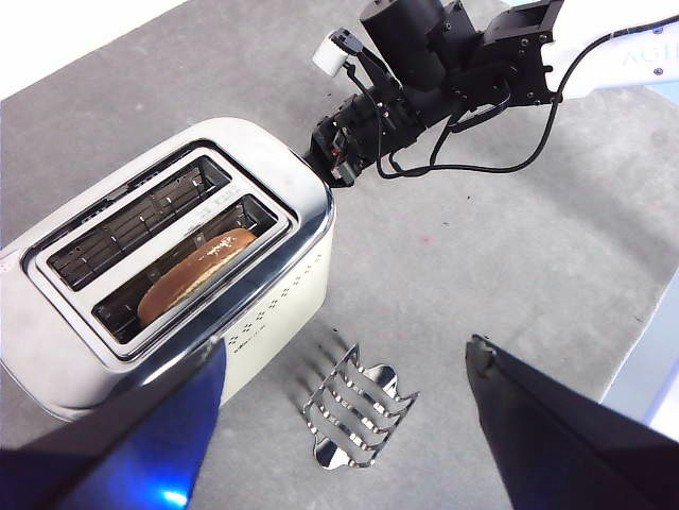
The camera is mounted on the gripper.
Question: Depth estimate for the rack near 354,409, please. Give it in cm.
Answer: 48.2 cm

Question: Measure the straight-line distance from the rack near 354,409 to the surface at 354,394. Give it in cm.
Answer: 1.5 cm

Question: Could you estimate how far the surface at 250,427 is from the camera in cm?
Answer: 46.6 cm

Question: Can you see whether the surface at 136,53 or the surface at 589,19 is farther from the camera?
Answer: the surface at 136,53

